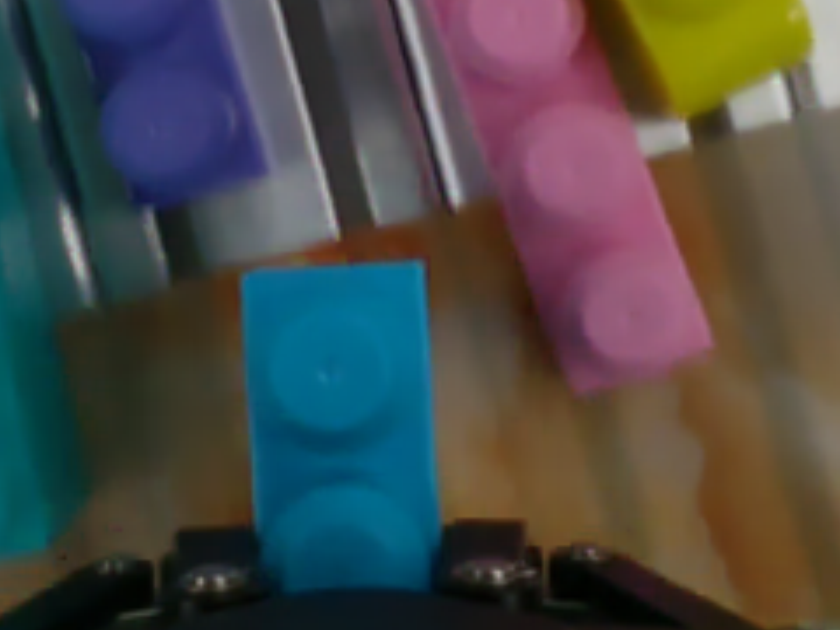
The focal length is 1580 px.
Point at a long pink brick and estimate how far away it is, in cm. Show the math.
Location: (600, 253)
Edge pixels: (475, 118), (606, 69)
Span in the image = √((606 − 475)² + (118 − 69)²) = 140 px
True span ≈ 2.8 cm
Depth = focal length × true span / span in the image = 1580 × 2.8 / 140 = 31.6 cm
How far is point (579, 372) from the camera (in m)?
0.33
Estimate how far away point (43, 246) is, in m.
0.35
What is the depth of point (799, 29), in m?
0.31
